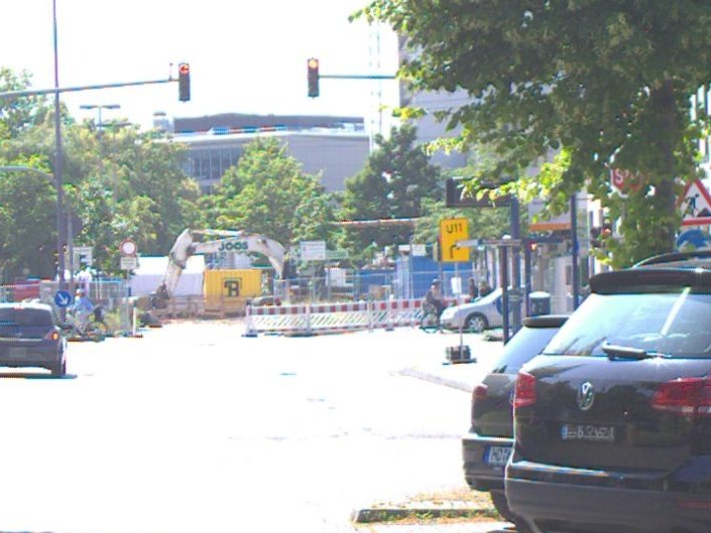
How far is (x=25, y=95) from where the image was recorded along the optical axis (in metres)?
76.9

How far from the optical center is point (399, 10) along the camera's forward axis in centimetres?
2709

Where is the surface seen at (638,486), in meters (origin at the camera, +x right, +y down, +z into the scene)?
(1.29, 1.00, 15.89)

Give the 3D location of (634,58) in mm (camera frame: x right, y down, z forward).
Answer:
(1947, -1436, 24274)

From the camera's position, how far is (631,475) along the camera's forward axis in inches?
627

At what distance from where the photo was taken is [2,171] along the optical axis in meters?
75.8

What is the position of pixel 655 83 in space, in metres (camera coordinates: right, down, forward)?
(2.14, -1.30, 24.85)

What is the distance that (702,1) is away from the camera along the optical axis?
24.3m

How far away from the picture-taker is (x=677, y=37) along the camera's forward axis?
2414 cm

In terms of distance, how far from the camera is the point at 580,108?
2577 cm

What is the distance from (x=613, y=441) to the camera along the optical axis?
53.3 ft

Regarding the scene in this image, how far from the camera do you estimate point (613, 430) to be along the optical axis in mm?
16157
